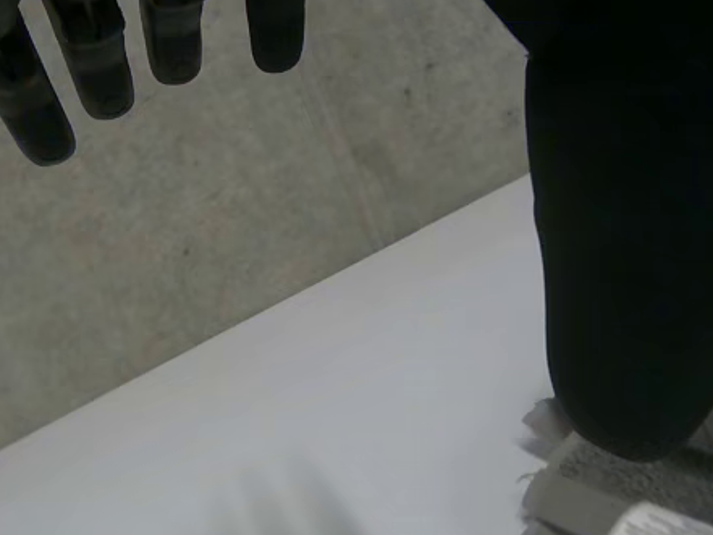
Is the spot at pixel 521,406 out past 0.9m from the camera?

no

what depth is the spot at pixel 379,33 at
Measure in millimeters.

732mm

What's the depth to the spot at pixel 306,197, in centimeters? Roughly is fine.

73cm

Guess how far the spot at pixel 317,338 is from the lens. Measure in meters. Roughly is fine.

0.57m

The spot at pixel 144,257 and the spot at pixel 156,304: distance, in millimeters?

54mm

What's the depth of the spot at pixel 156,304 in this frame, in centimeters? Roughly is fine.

69cm

